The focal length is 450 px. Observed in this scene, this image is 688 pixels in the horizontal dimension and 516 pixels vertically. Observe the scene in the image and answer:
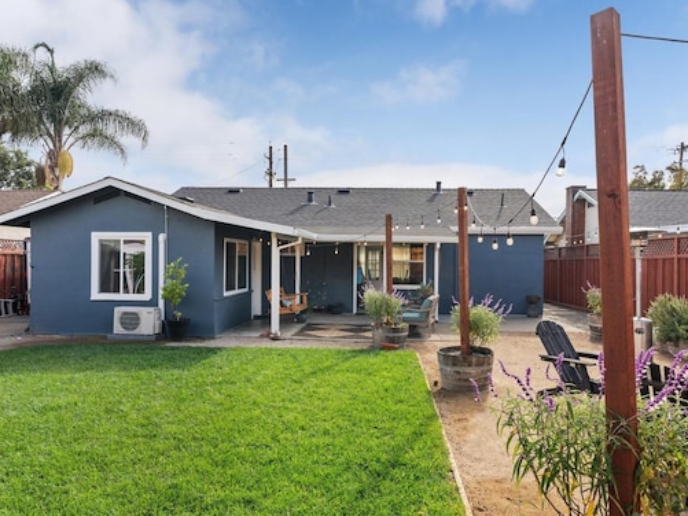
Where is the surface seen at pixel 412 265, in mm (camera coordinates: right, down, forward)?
(2145, 236, 13918)

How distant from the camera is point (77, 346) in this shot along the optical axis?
888 centimetres

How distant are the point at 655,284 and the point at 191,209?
10753 millimetres

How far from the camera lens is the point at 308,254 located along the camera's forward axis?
14263mm

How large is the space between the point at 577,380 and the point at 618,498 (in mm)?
2862

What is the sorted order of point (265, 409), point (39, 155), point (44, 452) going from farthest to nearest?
point (39, 155), point (265, 409), point (44, 452)

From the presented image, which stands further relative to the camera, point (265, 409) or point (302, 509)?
point (265, 409)

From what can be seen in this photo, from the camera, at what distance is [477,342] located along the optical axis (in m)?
6.65

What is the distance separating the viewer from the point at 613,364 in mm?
2093

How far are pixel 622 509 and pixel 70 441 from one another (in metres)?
4.43

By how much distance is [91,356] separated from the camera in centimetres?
798

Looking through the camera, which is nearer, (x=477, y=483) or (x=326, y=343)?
(x=477, y=483)

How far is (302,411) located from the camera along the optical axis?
4982mm

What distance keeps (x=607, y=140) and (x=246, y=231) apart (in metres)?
10.7

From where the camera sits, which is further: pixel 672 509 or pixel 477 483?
pixel 477 483

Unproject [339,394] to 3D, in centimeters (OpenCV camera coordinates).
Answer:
(-4, 166, 554)

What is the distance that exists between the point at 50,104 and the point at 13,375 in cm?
1619

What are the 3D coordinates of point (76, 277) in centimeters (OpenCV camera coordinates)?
(-571, 43, 1022)

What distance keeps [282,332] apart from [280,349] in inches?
79.3

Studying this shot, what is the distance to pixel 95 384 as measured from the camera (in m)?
6.16

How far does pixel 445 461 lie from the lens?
3755mm

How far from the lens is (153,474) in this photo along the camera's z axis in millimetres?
3642

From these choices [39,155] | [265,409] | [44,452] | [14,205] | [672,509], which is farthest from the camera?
[39,155]
